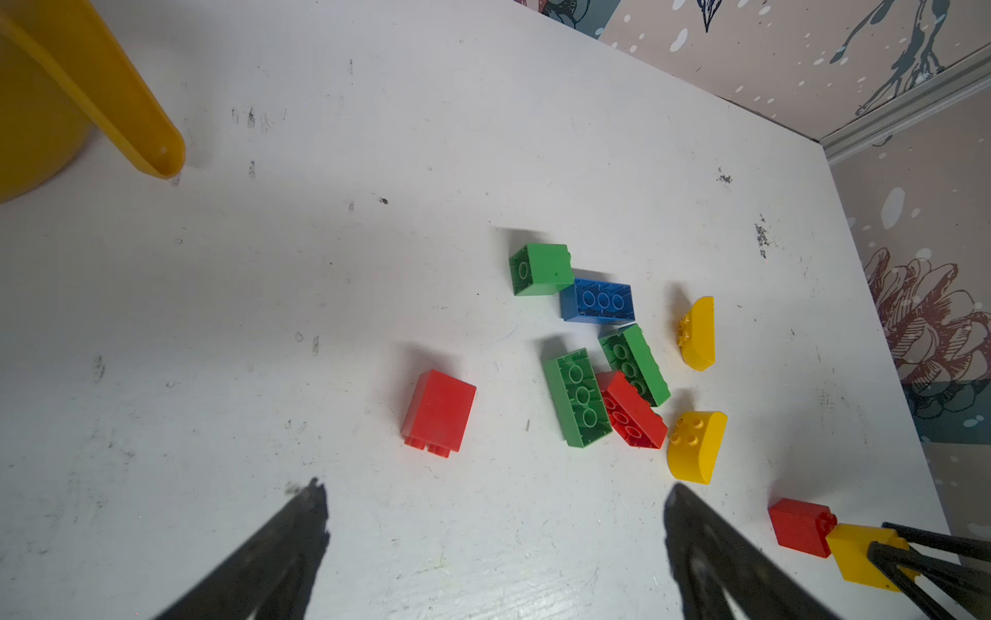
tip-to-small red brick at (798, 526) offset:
28.8 cm to the right, 23.6 cm down, 14.1 cm forward
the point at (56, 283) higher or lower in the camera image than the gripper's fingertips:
higher
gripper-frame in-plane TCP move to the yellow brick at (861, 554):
30.4 cm to the right, 21.4 cm down
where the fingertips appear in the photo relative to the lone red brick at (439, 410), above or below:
below
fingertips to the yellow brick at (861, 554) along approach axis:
10.5 cm
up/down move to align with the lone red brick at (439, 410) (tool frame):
6.0 cm down
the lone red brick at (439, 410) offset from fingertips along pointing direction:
9.7 cm
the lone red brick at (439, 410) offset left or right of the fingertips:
3.2 cm to the left
